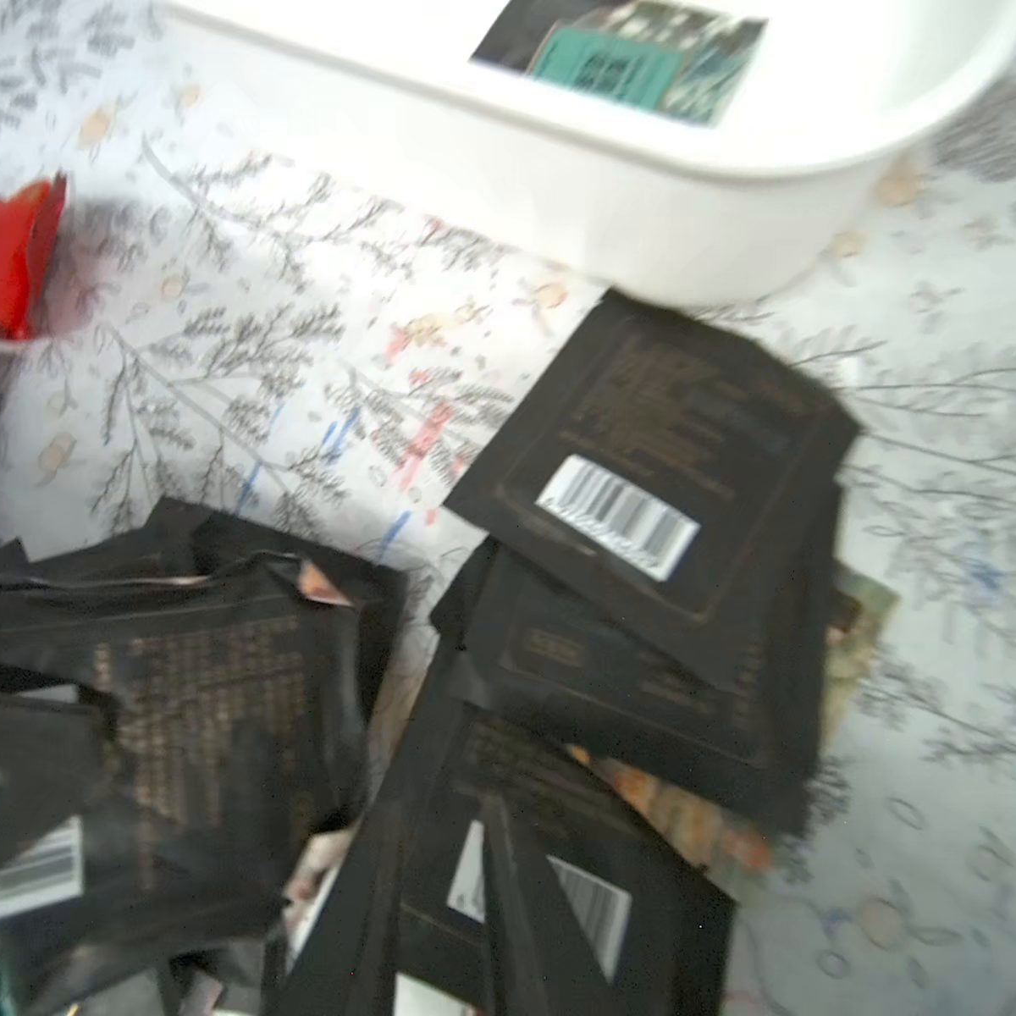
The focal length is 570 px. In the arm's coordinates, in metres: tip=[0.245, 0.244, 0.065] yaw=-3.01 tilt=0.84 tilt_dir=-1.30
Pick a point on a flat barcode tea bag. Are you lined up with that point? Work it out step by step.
Flat barcode tea bag: pixel (650, 476)
Spot straight below the gripper: (470, 806)
Error right in the image ~ 0.047 m
Error up in the image ~ 0.073 m
Image right, in the arm's axes = (cos(yaw), sin(yaw)) = (cos(-3.01), sin(-3.01)) = (-0.991, -0.131)
Image up, in the arm's axes = (-sin(yaw), cos(yaw)) = (0.131, -0.991)
Move = error right * image right + error up * image up = 0.047 * (-0.991, -0.131) + 0.073 * (0.131, -0.991) = (-0.037, -0.078) m
Goal = tip + move = (0.245, 0.244) + (-0.037, -0.078) = (0.208, 0.166) m
Distance to move = sqrt((-0.037)**2 + (-0.078)**2) = 0.086 m
Lined up (within 0.02 m)? 0.086 >= 0.02, so no
